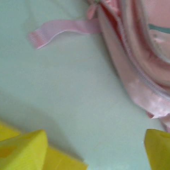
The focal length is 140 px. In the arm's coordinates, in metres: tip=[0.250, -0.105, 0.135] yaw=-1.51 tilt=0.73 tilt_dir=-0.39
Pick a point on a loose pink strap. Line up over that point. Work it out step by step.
Loose pink strap: at (61, 30)
Going straight down, the gripper lands at: (66, 122)
Offset right in the image ≈ -0.014 m
Offset up in the image ≈ 0.137 m
Image right, in the arm's axes = (cos(yaw), sin(yaw)) = (cos(-1.51), sin(-1.51)) = (0.061, -0.998)
Image up, in the arm's axes = (-sin(yaw), cos(yaw)) = (0.998, 0.061)
Move = offset right × image right + offset up × image up = -0.014 × (0.061, -0.998) + 0.137 × (0.998, 0.061) = (0.136, 0.022) m
Target = tip + move = (0.250, -0.105) + (0.136, 0.022) = (0.386, -0.083) m
Distance to move = √(0.136² + 0.022²) = 0.138 m
Lined up before the move (within 0.02 m)? 0.138 ≥ 0.02, so no
